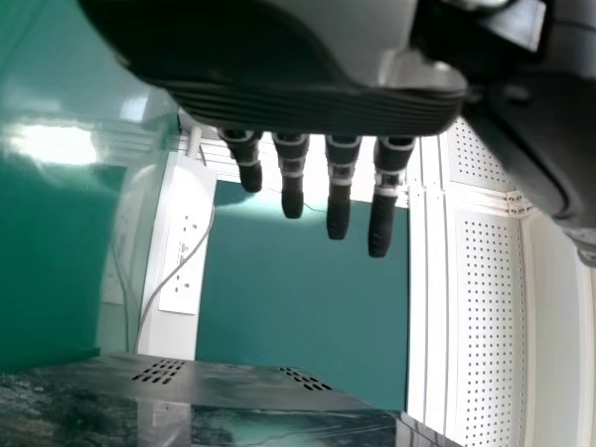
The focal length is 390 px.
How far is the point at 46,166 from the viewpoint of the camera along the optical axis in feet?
0.912

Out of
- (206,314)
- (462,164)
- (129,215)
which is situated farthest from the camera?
(462,164)

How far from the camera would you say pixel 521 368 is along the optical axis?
2.804 ft

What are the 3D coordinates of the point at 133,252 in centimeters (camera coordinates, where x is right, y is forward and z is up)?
(-24.7, 56.6, -4.4)

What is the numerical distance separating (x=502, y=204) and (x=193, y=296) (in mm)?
824

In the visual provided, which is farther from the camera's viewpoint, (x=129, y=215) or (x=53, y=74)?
(x=129, y=215)

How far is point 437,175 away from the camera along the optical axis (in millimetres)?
960

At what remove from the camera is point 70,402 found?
0.621 feet

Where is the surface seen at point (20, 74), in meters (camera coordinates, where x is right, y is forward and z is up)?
(-0.190, 0.219, 0.100)

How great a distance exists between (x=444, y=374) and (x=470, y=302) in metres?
0.185

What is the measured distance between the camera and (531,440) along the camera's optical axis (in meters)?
0.785

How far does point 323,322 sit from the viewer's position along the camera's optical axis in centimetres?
77.9

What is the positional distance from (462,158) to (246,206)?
1.963ft

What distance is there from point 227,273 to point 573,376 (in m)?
0.794

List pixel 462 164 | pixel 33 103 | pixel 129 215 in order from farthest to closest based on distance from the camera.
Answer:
pixel 462 164, pixel 129 215, pixel 33 103

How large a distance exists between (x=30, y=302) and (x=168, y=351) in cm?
43.6

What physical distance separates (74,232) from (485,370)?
87.6cm

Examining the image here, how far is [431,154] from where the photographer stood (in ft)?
3.199

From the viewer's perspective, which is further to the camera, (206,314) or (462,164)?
(462,164)

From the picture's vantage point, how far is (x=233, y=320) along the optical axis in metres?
0.733

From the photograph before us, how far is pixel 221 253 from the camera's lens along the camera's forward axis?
0.764 meters

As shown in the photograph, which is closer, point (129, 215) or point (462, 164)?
point (129, 215)

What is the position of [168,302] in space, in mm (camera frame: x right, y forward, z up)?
(-231, 678, -141)
